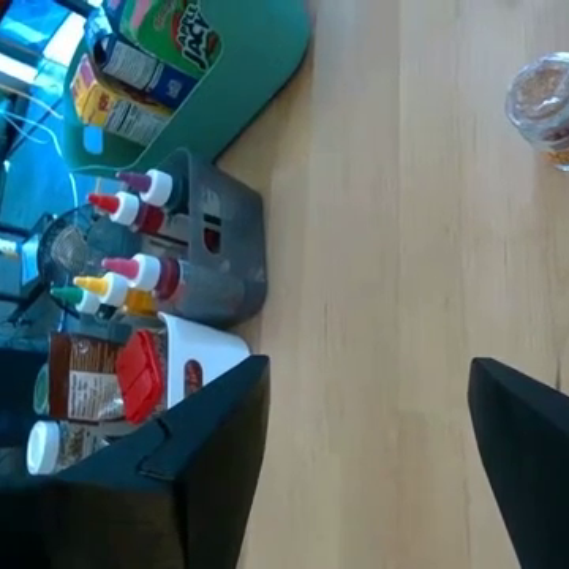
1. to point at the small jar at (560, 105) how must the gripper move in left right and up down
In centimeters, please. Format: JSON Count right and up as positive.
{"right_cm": 9.7, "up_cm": 5.5}
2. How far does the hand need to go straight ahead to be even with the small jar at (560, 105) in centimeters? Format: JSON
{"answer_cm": 14.8}
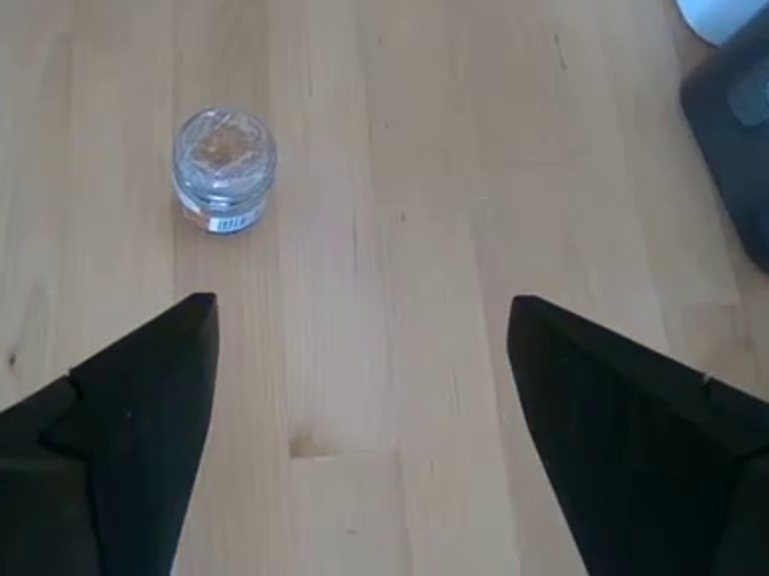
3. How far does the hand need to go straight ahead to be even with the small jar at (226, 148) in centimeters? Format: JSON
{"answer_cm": 14.2}
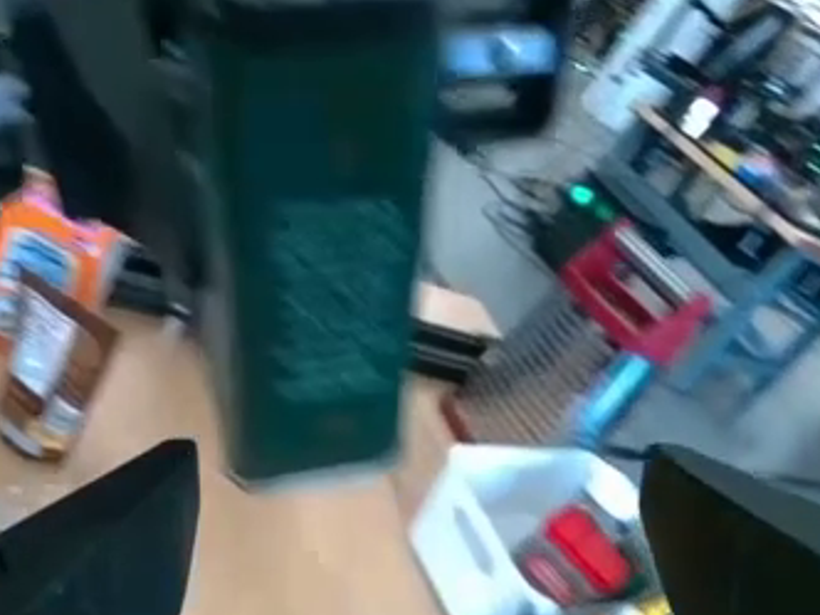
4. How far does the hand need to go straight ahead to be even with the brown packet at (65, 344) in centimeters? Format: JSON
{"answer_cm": 34.9}
